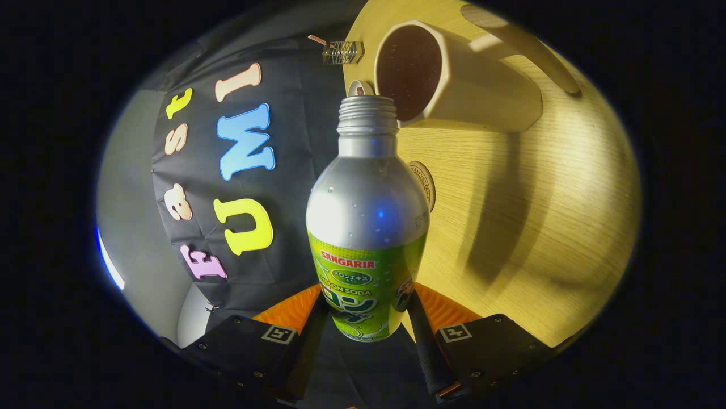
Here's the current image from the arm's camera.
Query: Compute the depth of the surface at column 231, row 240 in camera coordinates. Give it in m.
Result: 0.742 metres
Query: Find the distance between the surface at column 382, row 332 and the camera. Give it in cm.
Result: 11.7 centimetres
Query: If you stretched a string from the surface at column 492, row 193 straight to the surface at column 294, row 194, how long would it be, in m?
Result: 0.731 metres
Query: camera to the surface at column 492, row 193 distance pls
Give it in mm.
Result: 182 millimetres
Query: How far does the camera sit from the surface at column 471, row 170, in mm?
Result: 203 millimetres
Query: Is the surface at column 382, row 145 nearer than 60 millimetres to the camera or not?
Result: no
